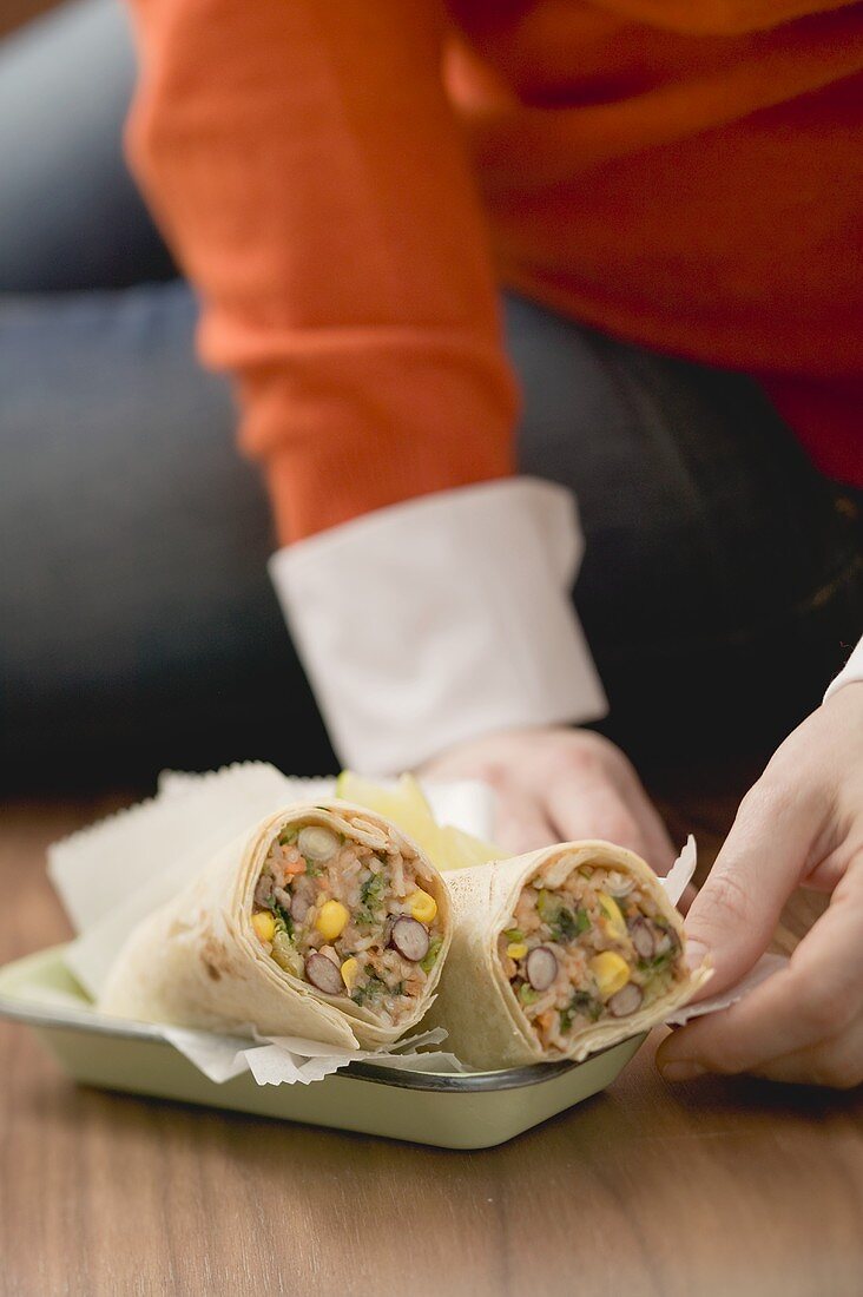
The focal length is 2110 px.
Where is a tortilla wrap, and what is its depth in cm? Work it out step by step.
Location: (234, 959)
Opposite edges: (101, 995), (445, 891)
Apparent size = √((445 - 101)² + (995 - 891)²) = 359 px
True size ≈ 9.0 cm
Distance = focal length × true size / apparent size = 2110 × 9.0 / 359 = 52.9 cm
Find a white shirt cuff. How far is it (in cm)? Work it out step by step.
Location: (441, 620)
Opposite edges: (304, 664), (574, 579)
Apparent size = √((574 - 304)² + (664 - 579)²) = 283 px
True size ≈ 10.0 cm
Distance = focal length × true size / apparent size = 2110 × 10.0 / 283 = 74.6 cm
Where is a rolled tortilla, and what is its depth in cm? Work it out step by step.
Location: (296, 934)
Opposite edges: (106, 981), (449, 900)
Apparent size = √((449 - 106)² + (981 - 900)²) = 352 px
True size ≈ 8.5 cm
Distance = focal length × true size / apparent size = 2110 × 8.5 / 352 = 51.0 cm
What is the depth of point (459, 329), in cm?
80.6
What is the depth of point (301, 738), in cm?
90.8
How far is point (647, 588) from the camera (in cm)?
83.3
